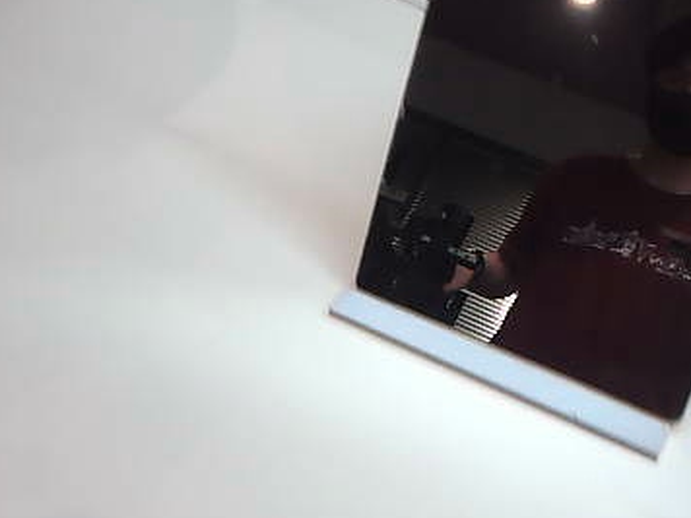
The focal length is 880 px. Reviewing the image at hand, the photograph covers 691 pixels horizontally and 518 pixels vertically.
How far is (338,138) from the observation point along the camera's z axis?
0.614 m

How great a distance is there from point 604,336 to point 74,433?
0.911 feet

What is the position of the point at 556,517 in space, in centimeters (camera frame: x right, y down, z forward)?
(9.9, 12.2, 41.2)

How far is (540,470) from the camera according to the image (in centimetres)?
42.9

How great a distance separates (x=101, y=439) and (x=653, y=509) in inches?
10.87

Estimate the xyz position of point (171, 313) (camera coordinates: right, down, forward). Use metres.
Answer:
(-0.099, 0.031, 0.520)

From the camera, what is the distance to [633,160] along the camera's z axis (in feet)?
1.405

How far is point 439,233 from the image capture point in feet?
1.599

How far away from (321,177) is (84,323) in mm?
174

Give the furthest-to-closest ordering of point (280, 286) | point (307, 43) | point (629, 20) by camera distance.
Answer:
point (307, 43) → point (280, 286) → point (629, 20)

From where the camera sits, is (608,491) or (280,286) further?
(280,286)

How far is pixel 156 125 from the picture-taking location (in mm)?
640

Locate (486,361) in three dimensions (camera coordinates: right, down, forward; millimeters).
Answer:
(76, 55, 471)

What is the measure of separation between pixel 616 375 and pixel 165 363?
242 millimetres

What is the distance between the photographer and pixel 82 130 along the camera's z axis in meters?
0.641

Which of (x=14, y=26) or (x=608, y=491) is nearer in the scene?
(x=608, y=491)

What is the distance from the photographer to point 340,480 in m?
0.437

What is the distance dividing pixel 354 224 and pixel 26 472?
0.754 ft

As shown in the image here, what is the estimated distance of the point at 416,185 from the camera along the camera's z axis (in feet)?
1.603

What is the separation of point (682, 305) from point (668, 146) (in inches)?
3.11

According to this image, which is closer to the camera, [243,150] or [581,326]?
[581,326]

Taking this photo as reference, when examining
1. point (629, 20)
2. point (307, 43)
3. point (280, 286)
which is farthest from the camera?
point (307, 43)

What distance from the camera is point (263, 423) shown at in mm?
463
